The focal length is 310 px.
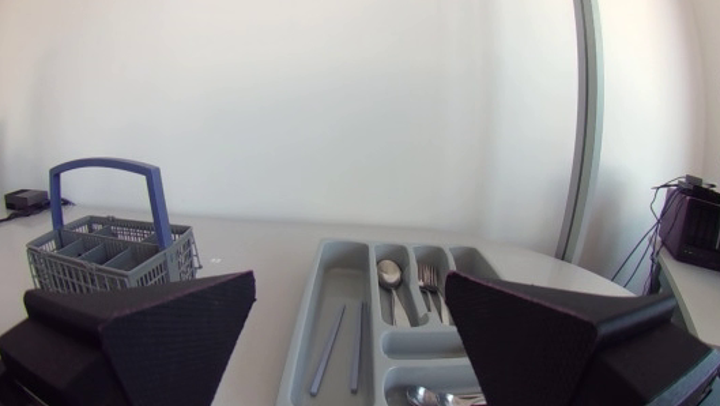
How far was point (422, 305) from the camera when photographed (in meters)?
0.40

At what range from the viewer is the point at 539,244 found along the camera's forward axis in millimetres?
872

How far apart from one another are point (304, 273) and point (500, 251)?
1.469ft

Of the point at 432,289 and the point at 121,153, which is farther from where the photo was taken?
the point at 121,153

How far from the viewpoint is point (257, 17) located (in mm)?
683

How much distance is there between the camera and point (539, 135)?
79.1cm

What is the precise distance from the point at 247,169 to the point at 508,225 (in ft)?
2.50

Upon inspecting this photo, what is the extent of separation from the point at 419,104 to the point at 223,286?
0.76 metres

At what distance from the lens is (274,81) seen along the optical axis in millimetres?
731

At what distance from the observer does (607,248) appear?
2.860 ft

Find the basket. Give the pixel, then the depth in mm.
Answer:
[109,248], 285 mm

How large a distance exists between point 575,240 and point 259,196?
2.656 ft

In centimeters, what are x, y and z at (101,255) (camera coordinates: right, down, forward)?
(-31.3, 6.5, 27.4)

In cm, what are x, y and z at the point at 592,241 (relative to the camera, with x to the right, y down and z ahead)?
(82.1, 13.9, 86.0)

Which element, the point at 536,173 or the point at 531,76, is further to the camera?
the point at 536,173

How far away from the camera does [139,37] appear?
0.66 metres

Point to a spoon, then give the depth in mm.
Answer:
(392, 277), 488 mm

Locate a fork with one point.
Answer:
(428,293)

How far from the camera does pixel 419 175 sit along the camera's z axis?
0.81 metres

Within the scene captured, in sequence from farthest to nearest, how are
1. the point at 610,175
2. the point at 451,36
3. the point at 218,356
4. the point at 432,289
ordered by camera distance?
the point at 610,175
the point at 451,36
the point at 432,289
the point at 218,356

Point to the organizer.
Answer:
(301, 367)
